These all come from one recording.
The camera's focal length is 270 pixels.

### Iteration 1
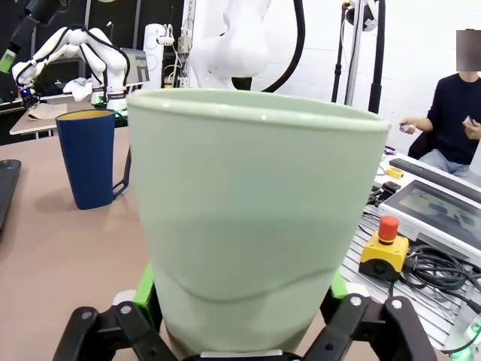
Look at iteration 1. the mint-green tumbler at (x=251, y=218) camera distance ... 6.2 cm.
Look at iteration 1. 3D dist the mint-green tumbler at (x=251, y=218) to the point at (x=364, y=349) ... 17.0 cm.

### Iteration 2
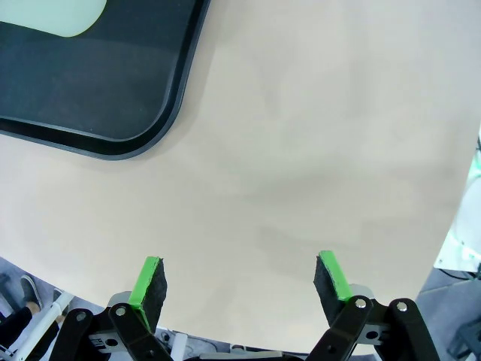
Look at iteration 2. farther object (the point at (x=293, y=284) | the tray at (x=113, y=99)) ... The point at (x=293, y=284).
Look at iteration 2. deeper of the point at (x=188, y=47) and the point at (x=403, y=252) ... The point at (x=403, y=252).
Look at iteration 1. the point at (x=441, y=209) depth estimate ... 57.9 cm.
